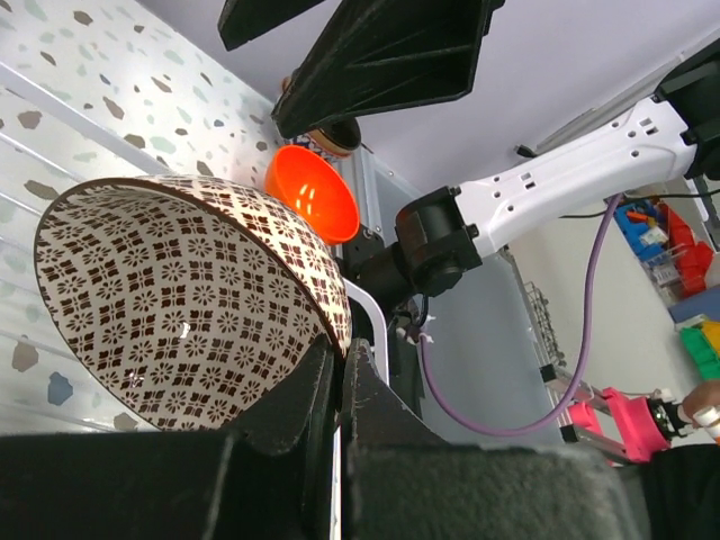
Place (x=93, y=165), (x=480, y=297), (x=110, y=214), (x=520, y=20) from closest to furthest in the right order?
(x=110, y=214), (x=93, y=165), (x=520, y=20), (x=480, y=297)

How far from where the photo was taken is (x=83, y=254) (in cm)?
15.0

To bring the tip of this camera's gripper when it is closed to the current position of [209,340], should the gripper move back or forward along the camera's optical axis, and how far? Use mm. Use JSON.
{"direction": "forward", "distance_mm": 26}

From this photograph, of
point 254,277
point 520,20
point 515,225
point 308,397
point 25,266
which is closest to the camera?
point 308,397

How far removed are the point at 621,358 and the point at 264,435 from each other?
7.977ft

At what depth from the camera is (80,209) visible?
0.135 m

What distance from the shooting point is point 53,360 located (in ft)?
0.821

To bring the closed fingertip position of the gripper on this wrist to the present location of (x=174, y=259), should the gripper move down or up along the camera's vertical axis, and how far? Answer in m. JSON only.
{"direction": "up", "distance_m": 0.030}

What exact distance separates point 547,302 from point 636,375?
1.858ft

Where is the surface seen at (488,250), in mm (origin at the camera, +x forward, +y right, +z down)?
(420, 116, -22)

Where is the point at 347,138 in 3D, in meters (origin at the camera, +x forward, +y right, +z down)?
(0.530, -0.024, -0.163)

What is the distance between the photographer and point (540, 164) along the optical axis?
15.74 inches

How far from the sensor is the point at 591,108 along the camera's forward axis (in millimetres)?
686

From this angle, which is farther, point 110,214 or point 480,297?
point 480,297

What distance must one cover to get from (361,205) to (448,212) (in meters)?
0.212

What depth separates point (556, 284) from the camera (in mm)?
2452

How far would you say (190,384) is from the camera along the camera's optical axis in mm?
173

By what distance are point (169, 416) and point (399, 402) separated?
11.7 centimetres

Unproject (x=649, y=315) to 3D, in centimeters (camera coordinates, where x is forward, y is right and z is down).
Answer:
(214.0, 139.3, 20.7)

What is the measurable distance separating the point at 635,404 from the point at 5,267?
1.074 m

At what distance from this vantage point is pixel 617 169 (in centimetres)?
37.2

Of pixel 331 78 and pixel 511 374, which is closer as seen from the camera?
pixel 331 78

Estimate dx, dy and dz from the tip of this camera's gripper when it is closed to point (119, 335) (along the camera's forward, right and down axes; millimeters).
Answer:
(18, -86, -1)

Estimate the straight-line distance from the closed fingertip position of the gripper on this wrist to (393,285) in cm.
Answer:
32.2

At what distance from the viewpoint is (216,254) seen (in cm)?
16.2

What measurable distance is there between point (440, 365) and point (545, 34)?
466 millimetres
